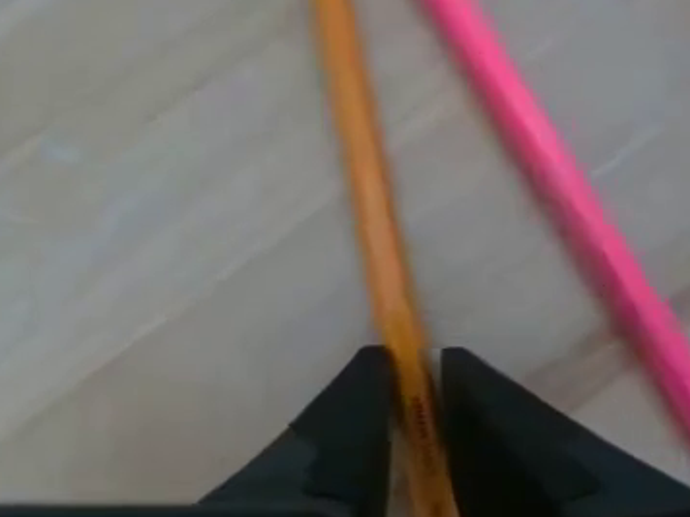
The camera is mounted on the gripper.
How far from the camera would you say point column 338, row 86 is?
About 11.6 centimeters from the camera.
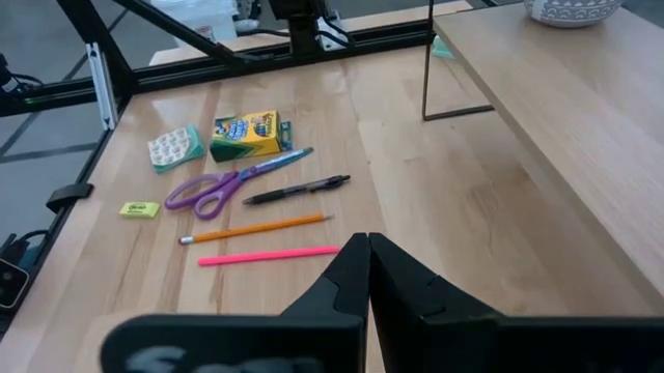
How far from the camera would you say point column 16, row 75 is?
About 64.9 centimeters from the camera.
